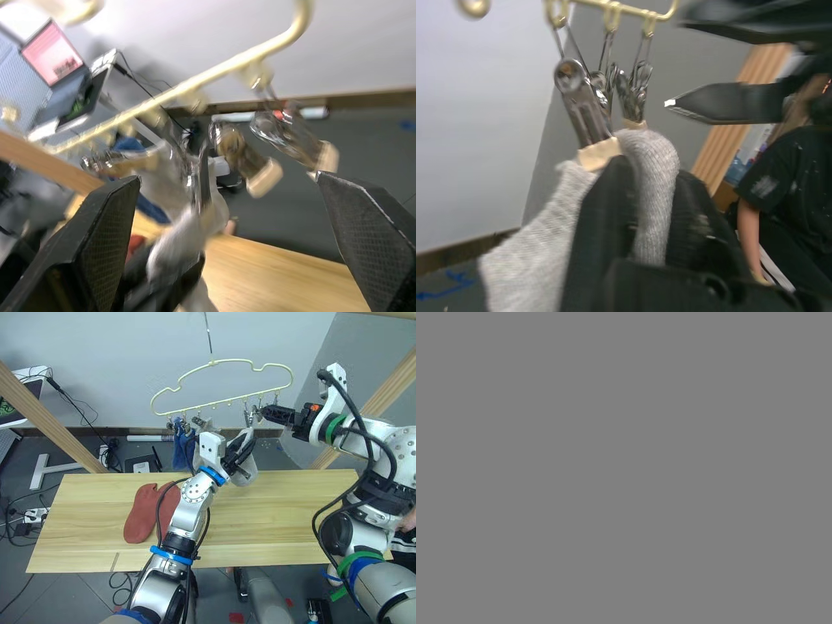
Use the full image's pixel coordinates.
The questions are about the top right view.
When point (718, 107) and point (586, 235) are compared by camera distance, the farther is point (718, 107).
When point (543, 215) and point (701, 260) are compared by camera distance, the farther is point (543, 215).
The range from the camera to the light grey sock located at (654, 169) is 3.2 in.
